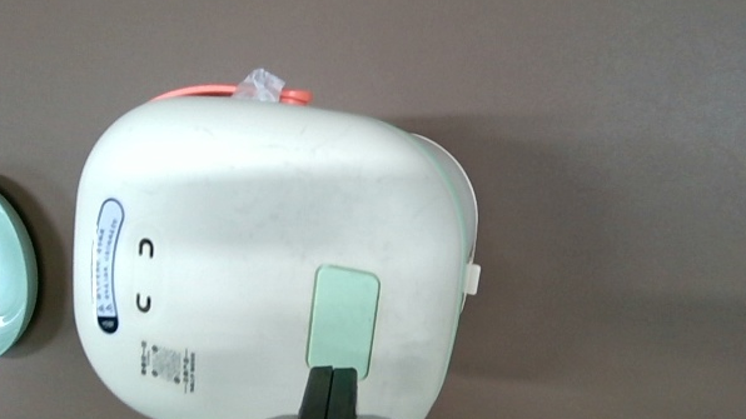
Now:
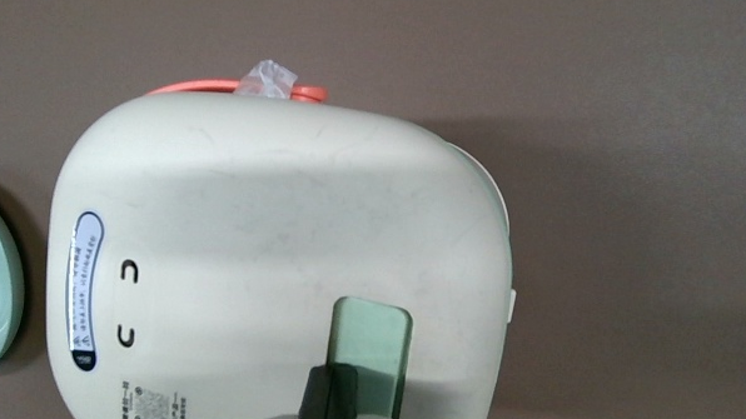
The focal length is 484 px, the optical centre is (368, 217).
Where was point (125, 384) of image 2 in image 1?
[143, 343]
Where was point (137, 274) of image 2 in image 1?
[152, 250]
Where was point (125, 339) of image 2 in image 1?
[143, 305]
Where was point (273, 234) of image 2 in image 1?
[265, 213]
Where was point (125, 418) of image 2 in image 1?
[144, 372]
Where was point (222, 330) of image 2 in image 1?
[224, 294]
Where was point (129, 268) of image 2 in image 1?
[146, 245]
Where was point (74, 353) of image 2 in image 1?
[99, 319]
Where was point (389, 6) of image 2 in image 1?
[371, 14]
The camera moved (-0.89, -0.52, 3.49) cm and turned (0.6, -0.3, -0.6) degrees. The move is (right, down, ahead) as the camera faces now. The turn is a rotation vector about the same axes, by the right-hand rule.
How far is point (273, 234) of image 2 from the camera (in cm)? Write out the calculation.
Same point in image 1: (265, 213)
Lens distortion: small
Without the rotation = (265, 213) rotated by (-0.6, 0.3, 0.6) degrees = (268, 217)
Disparity in y = 217 - 234 = -17 px
Pixels from centre = 217 - 217 = 0 px
Depth = (focal length · move down - pixels from centre · move ahead) / disparity = (484 · (-0.52) - 0 · 3.49) / (-17) = (-251.68 - 0) / (-17) = -251.68 / (-17) = 14.8 cm
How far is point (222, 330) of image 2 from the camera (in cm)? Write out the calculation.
Same point in image 1: (224, 294)
Lens distortion: small
Without the rotation = (224, 294) rotated by (-0.6, 0.3, 0.6) degrees = (226, 298)
Disparity in y = 298 - 330 = -32 px
Pixels from centre = 298 - 217 = 81 px
Depth = (focal length · move down - pixels from centre · move ahead) / disparity = (484 · (-0.52) - 81 · 3.49) / (-32) = (-251.68 - 282.69) / (-32) = -534.37 / (-32) = 16.7 cm
